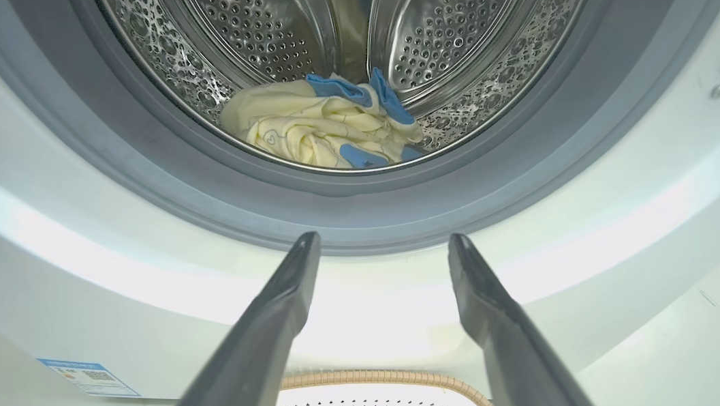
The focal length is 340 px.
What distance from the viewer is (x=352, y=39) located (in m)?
0.475

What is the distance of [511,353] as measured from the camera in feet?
0.206

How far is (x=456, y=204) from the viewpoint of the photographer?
0.685 feet

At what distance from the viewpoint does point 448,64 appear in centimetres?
47.6

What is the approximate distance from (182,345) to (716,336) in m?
0.837

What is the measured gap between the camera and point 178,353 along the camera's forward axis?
12.28 inches

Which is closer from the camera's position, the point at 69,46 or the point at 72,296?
the point at 69,46

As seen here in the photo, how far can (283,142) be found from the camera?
1.005 feet

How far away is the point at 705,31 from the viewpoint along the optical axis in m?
0.125

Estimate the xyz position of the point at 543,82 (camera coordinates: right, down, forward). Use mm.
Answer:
(111, -73, 191)

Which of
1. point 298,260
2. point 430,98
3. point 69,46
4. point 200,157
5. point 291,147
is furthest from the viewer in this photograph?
point 430,98

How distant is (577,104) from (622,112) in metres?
0.021

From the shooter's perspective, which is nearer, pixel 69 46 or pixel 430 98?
pixel 69 46

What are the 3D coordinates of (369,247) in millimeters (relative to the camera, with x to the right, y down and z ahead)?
(7, 31, 233)

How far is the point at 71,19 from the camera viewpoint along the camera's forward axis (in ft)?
0.542

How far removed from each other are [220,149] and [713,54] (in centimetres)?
28.9

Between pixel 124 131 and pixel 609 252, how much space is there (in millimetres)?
307

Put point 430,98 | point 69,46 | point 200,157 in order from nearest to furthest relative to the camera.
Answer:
point 69,46 → point 200,157 → point 430,98

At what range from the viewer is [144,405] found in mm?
429

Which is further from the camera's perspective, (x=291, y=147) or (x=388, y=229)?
(x=291, y=147)

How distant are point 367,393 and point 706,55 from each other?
0.375 meters

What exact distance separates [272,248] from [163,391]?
29.4 centimetres

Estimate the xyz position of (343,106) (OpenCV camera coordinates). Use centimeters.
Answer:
(-1.8, -10.5, 36.2)
